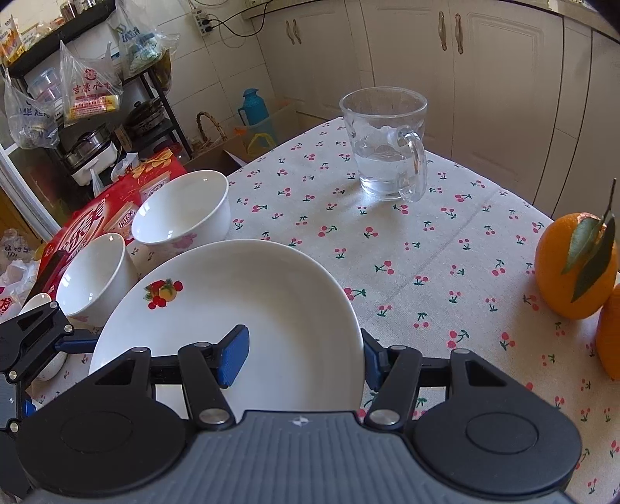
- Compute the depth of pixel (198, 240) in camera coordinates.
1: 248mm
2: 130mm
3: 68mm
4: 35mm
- 1
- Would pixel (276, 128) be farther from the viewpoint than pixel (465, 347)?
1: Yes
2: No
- 1
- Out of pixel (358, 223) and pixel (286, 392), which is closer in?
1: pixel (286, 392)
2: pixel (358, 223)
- 1
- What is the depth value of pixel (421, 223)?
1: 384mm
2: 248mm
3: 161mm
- 2
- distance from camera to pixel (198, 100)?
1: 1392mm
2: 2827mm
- 1
